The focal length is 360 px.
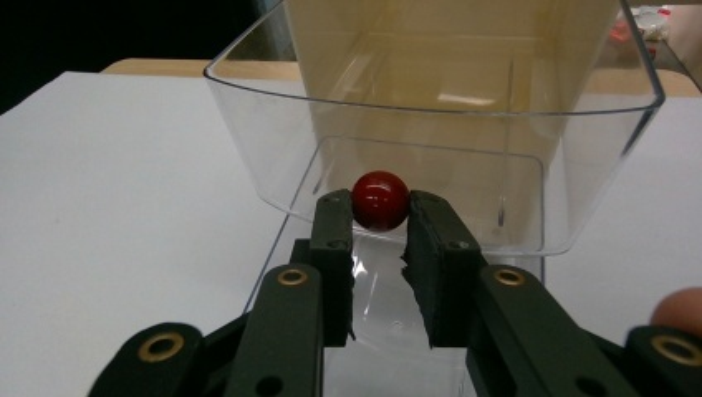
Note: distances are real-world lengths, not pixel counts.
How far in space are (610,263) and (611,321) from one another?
40 mm

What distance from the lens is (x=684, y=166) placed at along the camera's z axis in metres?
0.272

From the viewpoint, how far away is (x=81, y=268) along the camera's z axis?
0.275 m

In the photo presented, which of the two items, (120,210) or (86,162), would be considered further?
(86,162)

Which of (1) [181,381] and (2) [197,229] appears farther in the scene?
(2) [197,229]

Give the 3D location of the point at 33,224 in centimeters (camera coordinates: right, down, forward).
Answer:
(-28.2, 2.3, 31.8)

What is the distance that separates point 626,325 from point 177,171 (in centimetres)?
36.4

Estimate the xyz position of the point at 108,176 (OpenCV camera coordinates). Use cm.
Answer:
(-23.8, -2.2, 35.2)

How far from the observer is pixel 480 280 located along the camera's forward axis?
0.071 metres

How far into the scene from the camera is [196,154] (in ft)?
1.176

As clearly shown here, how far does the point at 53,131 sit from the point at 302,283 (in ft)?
1.656

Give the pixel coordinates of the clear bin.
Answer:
[431,166]

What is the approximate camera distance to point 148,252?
0.278 meters

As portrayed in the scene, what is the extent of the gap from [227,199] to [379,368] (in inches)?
7.42

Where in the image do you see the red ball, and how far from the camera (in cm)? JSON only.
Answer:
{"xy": [379, 199], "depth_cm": 10.4}

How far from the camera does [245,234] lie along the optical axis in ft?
0.915

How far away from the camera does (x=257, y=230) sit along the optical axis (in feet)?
0.919

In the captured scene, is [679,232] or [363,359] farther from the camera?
[679,232]

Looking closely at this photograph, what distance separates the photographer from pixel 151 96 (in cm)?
45.7
